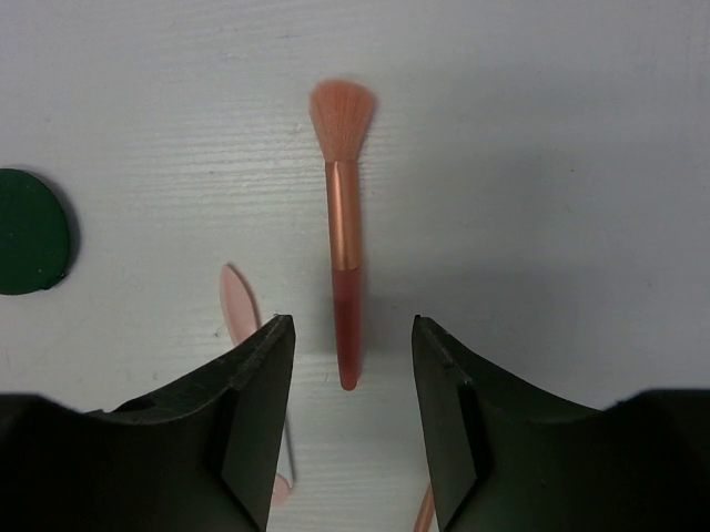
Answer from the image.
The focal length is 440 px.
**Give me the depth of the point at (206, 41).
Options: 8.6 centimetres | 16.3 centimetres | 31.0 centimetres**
16.3 centimetres

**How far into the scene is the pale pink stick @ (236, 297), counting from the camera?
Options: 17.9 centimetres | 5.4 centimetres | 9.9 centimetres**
17.9 centimetres

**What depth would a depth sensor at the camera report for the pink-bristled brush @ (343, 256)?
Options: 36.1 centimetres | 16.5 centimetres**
16.5 centimetres

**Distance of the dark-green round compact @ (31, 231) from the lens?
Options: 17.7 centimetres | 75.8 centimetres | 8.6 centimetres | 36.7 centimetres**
17.7 centimetres

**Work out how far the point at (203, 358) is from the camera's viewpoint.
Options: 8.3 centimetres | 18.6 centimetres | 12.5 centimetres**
18.6 centimetres

